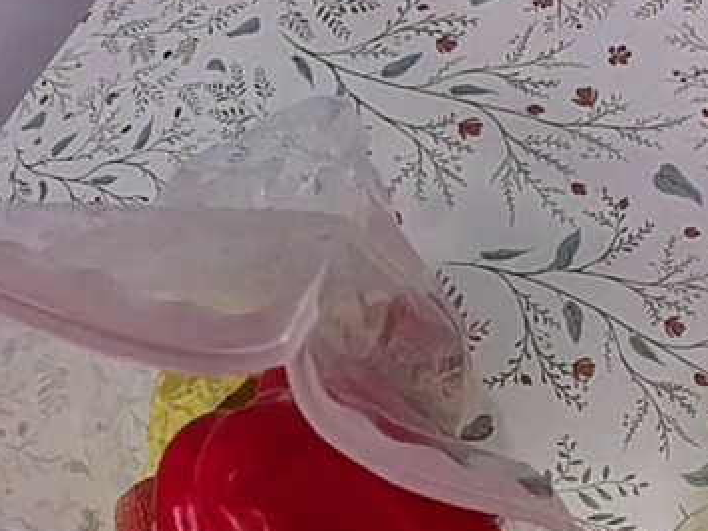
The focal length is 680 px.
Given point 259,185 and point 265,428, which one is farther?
point 259,185

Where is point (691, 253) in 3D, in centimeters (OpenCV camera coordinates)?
(18.1, -0.7, 33.4)

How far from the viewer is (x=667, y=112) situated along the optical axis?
0.368 meters

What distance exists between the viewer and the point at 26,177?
0.552m

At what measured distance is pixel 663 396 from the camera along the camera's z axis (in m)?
0.312

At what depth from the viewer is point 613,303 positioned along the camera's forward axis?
340 millimetres

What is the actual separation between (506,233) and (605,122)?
0.305 feet

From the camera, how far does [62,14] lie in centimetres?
65.3

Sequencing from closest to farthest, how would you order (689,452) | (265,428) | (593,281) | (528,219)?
(265,428)
(689,452)
(593,281)
(528,219)

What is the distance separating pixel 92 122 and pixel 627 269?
441mm

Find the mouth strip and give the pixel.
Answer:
(66, 305)

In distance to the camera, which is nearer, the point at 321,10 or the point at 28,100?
the point at 321,10

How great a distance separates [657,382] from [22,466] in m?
0.419

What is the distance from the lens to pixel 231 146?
0.473 metres

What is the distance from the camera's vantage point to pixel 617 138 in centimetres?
37.4

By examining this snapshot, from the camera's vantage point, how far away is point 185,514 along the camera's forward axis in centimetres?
10.3

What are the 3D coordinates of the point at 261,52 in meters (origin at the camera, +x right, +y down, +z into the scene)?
(-0.072, -0.163, 0.502)

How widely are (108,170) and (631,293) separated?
0.396m
